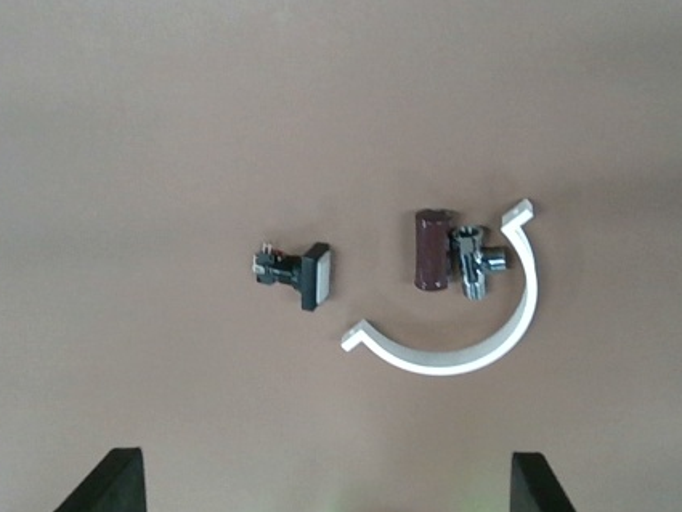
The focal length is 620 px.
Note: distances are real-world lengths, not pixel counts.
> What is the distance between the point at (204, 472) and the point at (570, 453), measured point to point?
about 36.9 centimetres
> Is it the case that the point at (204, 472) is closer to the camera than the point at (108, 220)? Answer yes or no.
no
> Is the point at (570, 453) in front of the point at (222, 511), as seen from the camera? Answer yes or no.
yes
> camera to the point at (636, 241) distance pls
about 47.4 centimetres
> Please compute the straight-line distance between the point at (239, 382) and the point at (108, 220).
about 19.3 centimetres
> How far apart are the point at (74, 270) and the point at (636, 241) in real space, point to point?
about 48.9 centimetres
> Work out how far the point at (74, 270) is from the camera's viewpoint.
about 58.3 centimetres
